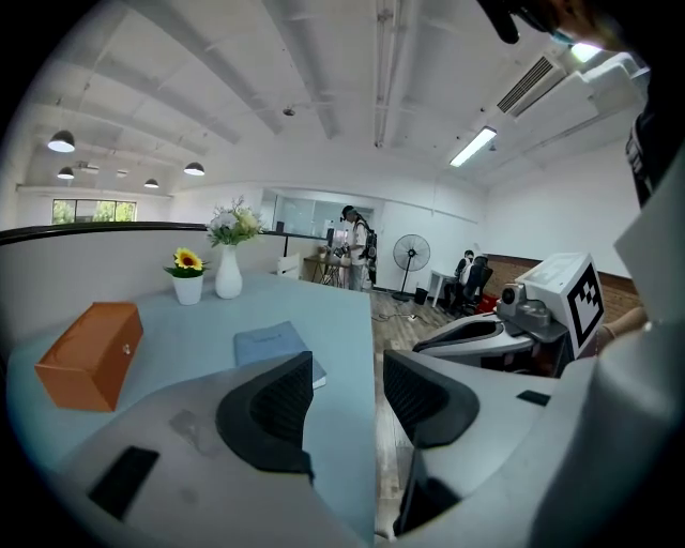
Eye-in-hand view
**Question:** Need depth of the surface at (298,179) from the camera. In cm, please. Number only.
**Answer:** 357.4

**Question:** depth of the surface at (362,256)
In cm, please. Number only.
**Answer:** 228.2

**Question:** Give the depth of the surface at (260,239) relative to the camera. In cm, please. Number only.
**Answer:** 106.0

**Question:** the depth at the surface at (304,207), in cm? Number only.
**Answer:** 396.2

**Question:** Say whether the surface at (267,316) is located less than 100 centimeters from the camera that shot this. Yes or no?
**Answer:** yes

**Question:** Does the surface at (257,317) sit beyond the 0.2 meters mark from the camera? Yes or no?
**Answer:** yes

